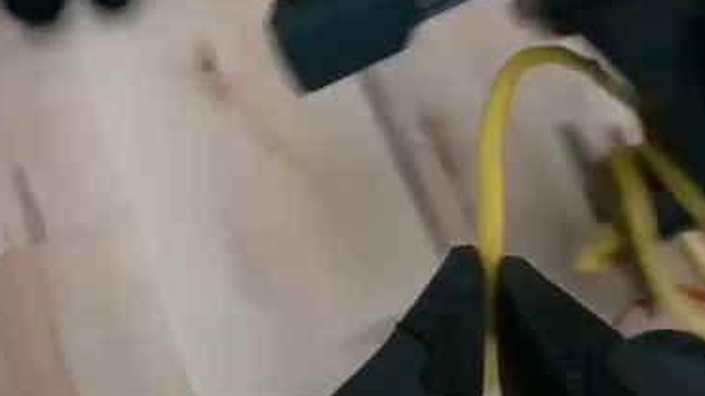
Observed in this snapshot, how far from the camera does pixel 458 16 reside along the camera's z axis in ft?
0.816

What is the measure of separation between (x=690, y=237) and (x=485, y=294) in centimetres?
17.4

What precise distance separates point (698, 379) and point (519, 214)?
81 mm

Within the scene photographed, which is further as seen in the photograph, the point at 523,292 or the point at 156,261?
the point at 156,261

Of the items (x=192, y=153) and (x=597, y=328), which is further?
(x=192, y=153)

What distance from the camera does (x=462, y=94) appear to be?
237 mm

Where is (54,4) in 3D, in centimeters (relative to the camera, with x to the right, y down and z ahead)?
(-10.5, -6.9, 23.0)

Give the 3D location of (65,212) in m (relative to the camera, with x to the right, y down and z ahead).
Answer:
(-0.092, 0.004, 0.214)

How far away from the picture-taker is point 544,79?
24.2cm

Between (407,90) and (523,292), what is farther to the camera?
(407,90)

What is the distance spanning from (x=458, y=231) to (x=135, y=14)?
14.5 centimetres

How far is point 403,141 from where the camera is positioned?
229 millimetres

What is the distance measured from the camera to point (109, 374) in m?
0.199

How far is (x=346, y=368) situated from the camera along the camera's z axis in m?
0.203

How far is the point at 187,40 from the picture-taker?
9.31 inches

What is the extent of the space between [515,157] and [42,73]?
0.173 metres

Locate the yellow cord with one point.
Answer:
[491, 189]

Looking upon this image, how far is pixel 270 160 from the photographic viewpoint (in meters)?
0.224
